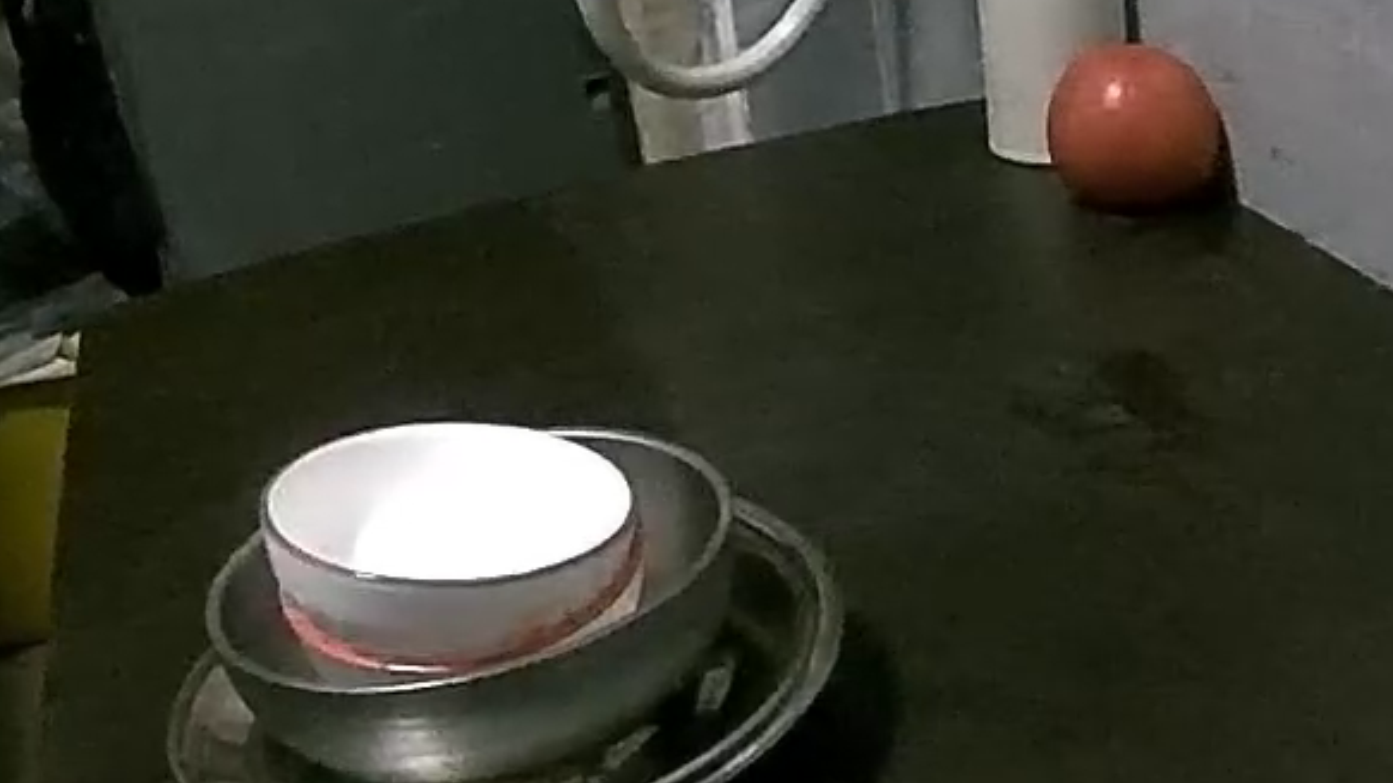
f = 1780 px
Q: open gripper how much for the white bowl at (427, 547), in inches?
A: 3.3 in or so.
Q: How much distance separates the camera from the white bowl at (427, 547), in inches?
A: Approximately 15.6 in.
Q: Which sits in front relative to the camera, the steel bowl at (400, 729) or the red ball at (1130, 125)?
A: The steel bowl is closer.
